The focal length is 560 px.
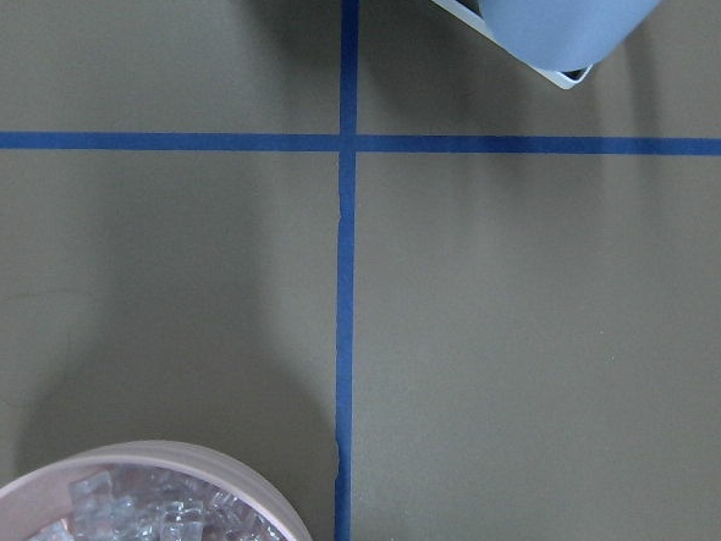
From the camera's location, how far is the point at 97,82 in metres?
0.333

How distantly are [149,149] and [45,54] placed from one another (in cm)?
8.2

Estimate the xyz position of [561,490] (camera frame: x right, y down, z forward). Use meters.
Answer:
(0.126, 0.138, 0.354)

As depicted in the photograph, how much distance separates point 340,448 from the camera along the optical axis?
0.351m

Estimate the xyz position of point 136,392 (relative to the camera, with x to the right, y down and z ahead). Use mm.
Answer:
(-139, 76, 347)

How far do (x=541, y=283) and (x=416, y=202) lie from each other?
0.299 feet

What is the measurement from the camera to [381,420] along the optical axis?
0.350 metres

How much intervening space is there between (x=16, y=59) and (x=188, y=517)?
28.6 cm

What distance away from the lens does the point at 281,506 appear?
28.7 cm

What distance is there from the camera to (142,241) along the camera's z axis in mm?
340

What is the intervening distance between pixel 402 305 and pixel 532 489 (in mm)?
141

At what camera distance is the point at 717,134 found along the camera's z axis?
0.338 metres

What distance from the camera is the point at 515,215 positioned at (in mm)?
341

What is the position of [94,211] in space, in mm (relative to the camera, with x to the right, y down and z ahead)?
(-160, -35, 338)

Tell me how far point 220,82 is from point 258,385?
0.184m

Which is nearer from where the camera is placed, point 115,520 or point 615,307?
point 115,520

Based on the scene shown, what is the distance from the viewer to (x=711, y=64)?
0.335 meters

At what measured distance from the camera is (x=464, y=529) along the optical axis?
0.356 metres

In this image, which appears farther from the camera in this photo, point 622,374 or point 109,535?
point 622,374

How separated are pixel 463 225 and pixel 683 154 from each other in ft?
0.448
